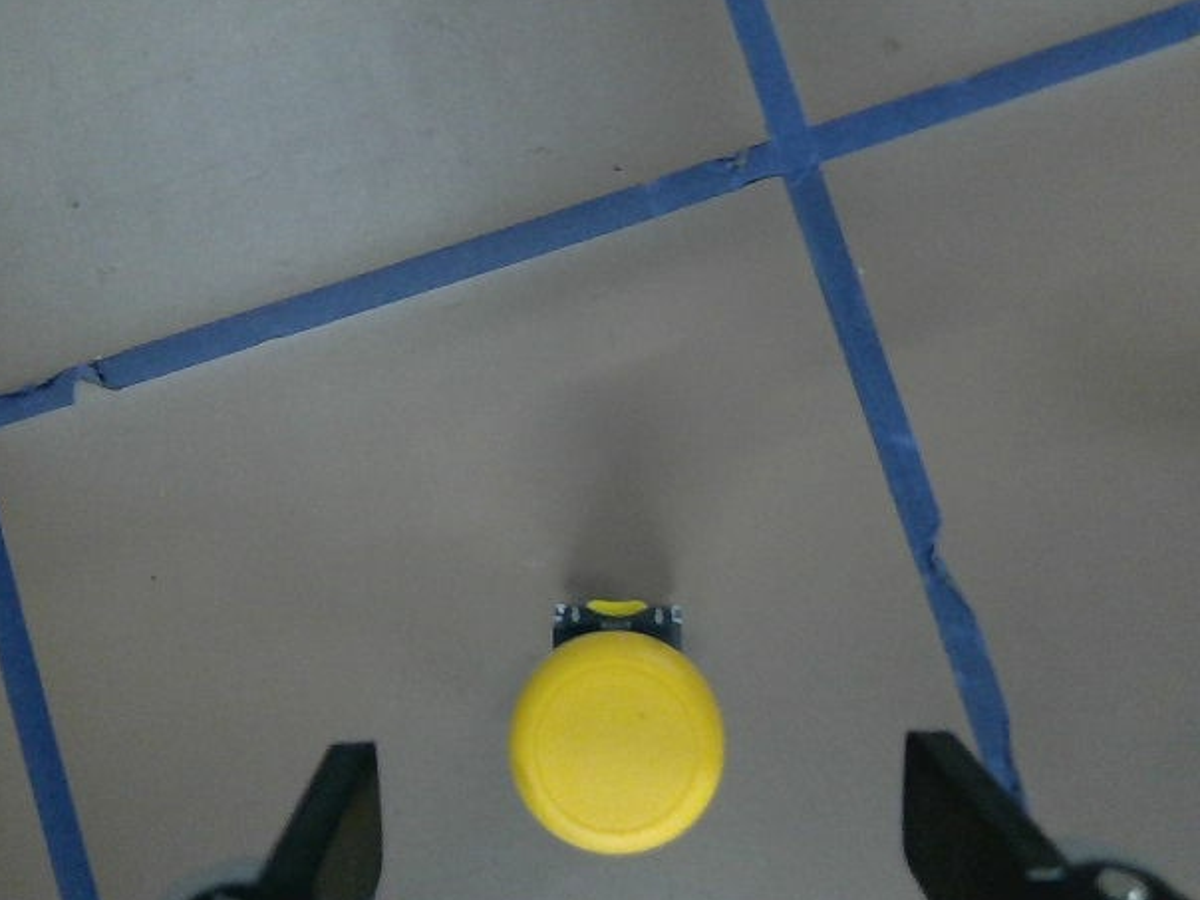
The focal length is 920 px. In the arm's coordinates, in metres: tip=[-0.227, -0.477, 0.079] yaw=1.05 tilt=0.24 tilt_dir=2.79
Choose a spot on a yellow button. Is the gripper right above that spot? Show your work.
Yellow button: at (618, 722)
Where the gripper would land: (634, 747)
Gap right in the image ≈ -0.003 m
Gap up in the image ≈ 0.005 m
Image right, in the arm's axes = (cos(yaw), sin(yaw)) = (cos(1.05), sin(1.05)) = (0.498, 0.867)
Image up, in the arm's axes = (-sin(yaw), cos(yaw)) = (-0.867, 0.498)
Move = gap right × image right + gap up × image up = -0.003 × (0.498, 0.867) + 0.005 × (-0.867, 0.498) = (-0.006, 0.000) m
Goal = tip + move = (-0.227, -0.477) + (-0.006, 0.000) = (-0.233, -0.477) m
Length of the move = √((-0.006)² + 0.000²) = 0.006 m
Lined up (within 0.02 m)? 0.006 < 0.02, so yes
